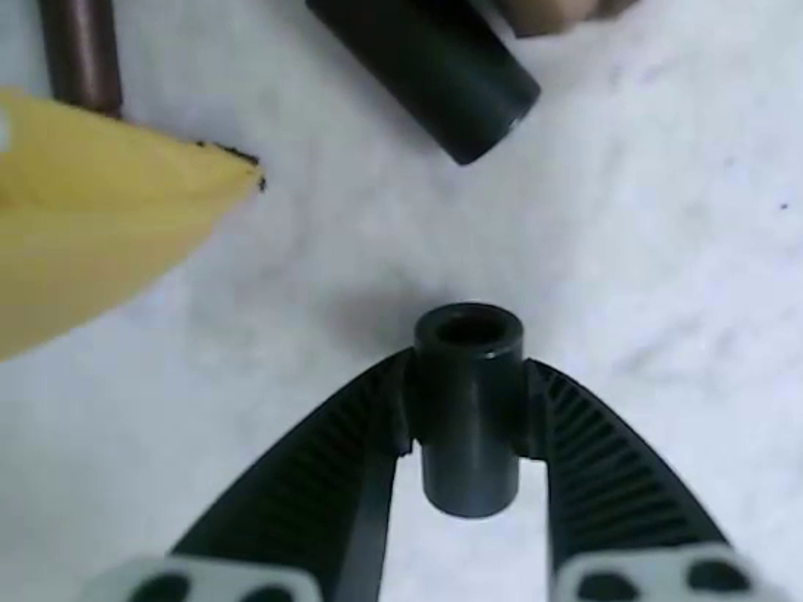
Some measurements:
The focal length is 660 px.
What's the upright black sleeve's width?
=> I'd estimate 18 millimeters.
What's the z-distance of the upright black sleeve from the camera?
=> Approximately 110 millimeters.
From the image, estimate how long the upright black sleeve really is.
=> 37 millimeters, roughly.
